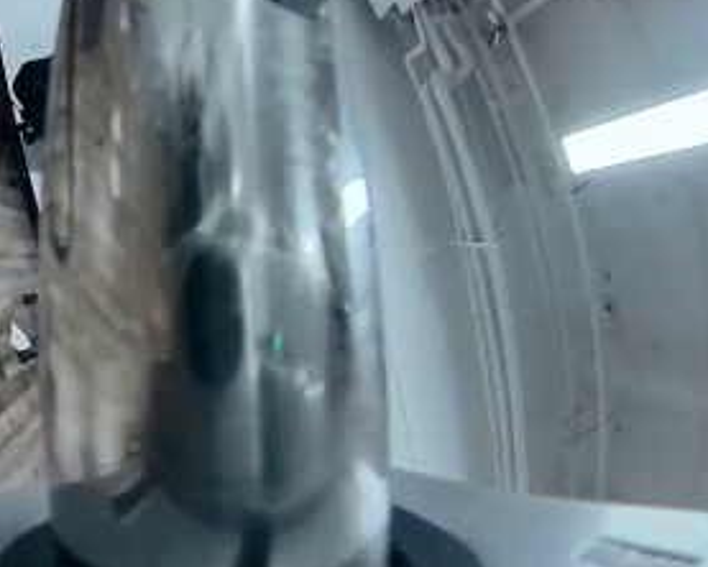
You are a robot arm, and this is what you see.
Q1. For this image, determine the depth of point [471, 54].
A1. Maybe 246.9 cm.

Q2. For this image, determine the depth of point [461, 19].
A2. Maybe 247.9 cm.

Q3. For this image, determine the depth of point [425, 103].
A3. Maybe 253.5 cm.

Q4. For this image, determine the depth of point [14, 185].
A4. Maybe 170.0 cm.

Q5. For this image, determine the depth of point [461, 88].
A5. Maybe 271.0 cm.

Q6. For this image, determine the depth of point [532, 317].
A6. Maybe 317.2 cm.

